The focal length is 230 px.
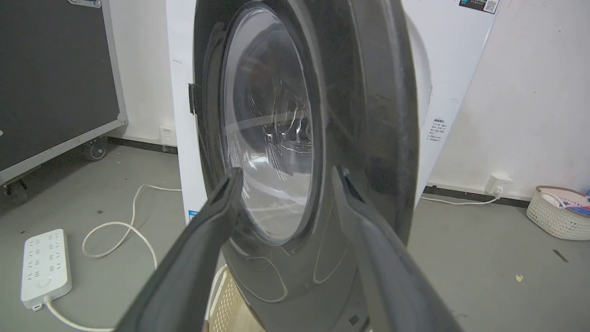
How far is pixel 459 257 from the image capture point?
78.8 cm

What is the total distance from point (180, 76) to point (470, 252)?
1099 mm

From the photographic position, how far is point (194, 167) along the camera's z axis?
1.863 ft

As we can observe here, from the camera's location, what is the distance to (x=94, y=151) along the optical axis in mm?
1053

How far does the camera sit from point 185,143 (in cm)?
54.2

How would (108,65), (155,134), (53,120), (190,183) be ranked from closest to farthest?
(190,183)
(53,120)
(108,65)
(155,134)

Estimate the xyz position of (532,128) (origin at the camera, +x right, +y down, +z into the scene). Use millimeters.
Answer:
(1074, -145, 943)

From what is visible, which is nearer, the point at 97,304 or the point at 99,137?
the point at 97,304

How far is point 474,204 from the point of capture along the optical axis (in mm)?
1096

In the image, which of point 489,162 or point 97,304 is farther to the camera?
point 489,162

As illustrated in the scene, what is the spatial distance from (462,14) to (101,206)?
117.0 cm

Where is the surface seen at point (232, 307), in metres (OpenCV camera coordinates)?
(-0.137, 0.336, 0.510)

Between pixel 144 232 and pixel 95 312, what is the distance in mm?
260

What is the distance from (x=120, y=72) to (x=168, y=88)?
24.5 centimetres

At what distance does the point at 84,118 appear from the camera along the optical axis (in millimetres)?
912

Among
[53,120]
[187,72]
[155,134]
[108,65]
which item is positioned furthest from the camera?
[155,134]

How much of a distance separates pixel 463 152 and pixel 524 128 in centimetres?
27.1

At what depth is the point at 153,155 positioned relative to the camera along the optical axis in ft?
3.877

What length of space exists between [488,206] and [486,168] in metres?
0.210

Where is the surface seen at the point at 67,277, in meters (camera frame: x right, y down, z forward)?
(-0.565, 0.293, 0.537)

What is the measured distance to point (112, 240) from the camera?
0.684 meters

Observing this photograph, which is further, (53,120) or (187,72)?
(53,120)

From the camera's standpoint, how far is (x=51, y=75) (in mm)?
744
